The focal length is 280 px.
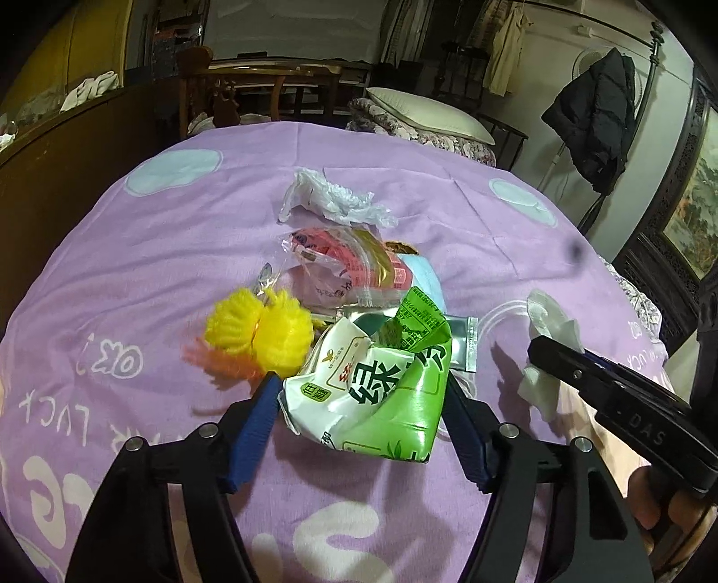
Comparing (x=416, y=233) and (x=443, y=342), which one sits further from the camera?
(x=416, y=233)

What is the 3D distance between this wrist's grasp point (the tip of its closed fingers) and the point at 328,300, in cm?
4.4

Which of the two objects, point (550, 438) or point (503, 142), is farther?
point (503, 142)

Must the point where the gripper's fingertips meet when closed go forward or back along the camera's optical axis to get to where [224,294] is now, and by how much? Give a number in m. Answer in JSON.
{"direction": "forward", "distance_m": 0.042}

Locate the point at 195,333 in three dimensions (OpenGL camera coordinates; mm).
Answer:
(-102, -18, -149)

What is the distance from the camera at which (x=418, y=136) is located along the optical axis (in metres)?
1.022

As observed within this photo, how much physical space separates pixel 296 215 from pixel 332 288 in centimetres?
13.7

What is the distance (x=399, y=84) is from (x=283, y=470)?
10.190 ft

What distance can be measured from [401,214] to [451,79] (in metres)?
2.075

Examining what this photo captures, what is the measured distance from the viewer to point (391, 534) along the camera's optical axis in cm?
10.0

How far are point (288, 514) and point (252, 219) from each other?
0.233 metres

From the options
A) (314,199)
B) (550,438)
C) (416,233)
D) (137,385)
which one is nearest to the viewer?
(137,385)

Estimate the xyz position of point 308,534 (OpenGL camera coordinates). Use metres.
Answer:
(-0.024, -0.107, -0.094)

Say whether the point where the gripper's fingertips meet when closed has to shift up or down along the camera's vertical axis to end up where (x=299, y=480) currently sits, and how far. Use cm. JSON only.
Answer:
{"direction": "down", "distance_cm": 5.0}

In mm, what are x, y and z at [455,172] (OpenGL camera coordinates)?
(166, 232, -423)

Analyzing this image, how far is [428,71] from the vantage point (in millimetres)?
1746

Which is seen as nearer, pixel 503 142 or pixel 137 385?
pixel 137 385

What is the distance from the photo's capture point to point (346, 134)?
1.561 ft

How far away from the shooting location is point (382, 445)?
85mm

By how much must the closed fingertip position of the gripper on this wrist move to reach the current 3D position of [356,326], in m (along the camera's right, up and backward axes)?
(-0.002, 0.025, 0.000)

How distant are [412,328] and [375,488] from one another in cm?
8.2

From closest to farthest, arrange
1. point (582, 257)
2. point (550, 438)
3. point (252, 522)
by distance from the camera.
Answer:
point (252, 522), point (550, 438), point (582, 257)

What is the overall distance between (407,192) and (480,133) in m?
1.321

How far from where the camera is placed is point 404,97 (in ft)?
3.426

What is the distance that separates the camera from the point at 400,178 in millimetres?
344

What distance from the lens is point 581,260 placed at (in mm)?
345

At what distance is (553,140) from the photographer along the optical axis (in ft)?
3.722
